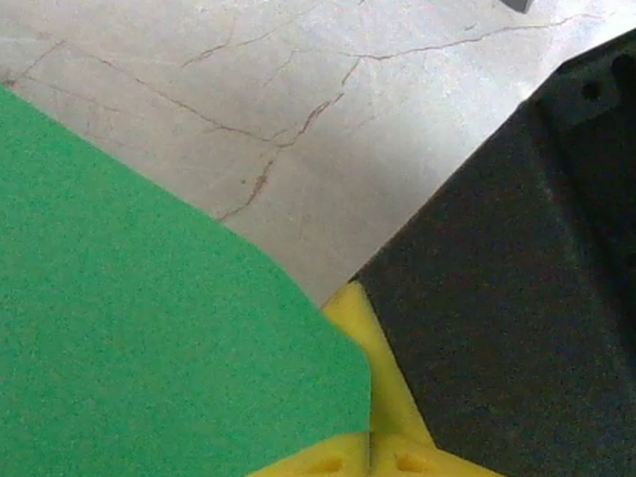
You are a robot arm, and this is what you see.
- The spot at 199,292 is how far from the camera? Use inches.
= 5.2
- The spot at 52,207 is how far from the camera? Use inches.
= 4.8
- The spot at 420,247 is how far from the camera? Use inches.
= 3.4
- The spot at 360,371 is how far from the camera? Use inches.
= 3.7
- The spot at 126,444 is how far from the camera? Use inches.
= 4.8
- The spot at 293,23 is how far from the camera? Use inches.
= 5.9
